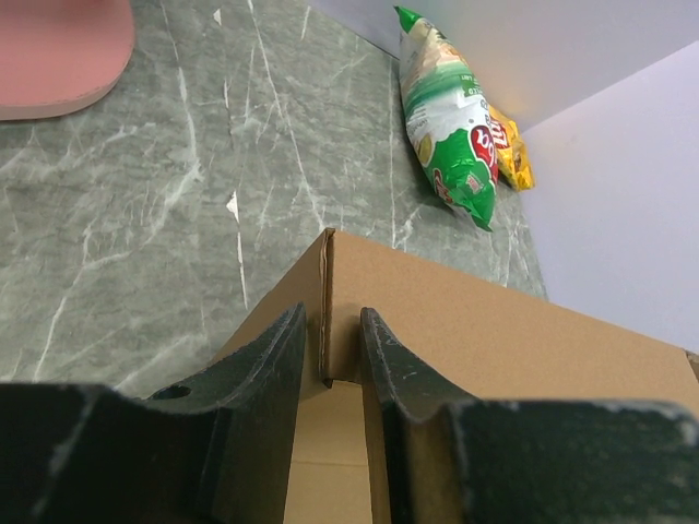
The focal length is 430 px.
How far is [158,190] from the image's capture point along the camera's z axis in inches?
12.20

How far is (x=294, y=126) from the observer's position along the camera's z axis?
429mm

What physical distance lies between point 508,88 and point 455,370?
0.701 m

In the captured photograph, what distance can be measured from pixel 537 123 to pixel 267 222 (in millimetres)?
673

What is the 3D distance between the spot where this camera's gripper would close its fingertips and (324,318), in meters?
0.004

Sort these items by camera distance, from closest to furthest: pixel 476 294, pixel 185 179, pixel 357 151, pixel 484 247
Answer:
pixel 476 294
pixel 185 179
pixel 357 151
pixel 484 247

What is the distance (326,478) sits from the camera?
32.5cm

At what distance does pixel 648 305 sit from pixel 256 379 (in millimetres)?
765

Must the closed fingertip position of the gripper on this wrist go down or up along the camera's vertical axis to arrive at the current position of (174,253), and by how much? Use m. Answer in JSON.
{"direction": "up", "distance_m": 0.026}

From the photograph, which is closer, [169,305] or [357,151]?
[169,305]

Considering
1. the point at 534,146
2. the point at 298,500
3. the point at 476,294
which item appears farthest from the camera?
the point at 534,146

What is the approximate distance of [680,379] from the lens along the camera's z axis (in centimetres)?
24.6

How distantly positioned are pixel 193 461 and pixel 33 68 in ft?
0.954

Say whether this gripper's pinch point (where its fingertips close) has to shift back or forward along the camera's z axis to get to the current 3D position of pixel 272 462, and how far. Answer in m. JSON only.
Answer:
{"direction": "back", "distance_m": 0.054}

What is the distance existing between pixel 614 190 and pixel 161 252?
72.6cm

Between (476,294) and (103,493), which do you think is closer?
(103,493)

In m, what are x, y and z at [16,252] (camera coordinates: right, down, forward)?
(-0.188, -0.007, 0.240)

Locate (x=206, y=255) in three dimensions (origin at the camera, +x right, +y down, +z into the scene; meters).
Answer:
(-0.106, -0.007, 0.320)

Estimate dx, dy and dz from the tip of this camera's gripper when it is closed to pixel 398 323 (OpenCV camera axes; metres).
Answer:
(0.025, 0.004, 0.010)

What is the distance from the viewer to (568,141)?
2.555 feet

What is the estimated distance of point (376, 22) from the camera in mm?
565

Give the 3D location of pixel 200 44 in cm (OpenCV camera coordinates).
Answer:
(-13.1, -19.6, 37.7)

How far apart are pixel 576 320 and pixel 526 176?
2.002 ft

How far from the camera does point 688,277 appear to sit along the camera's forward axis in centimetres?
63.4

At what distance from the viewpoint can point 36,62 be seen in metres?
0.250

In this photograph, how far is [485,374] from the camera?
0.173m

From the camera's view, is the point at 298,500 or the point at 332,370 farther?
the point at 298,500
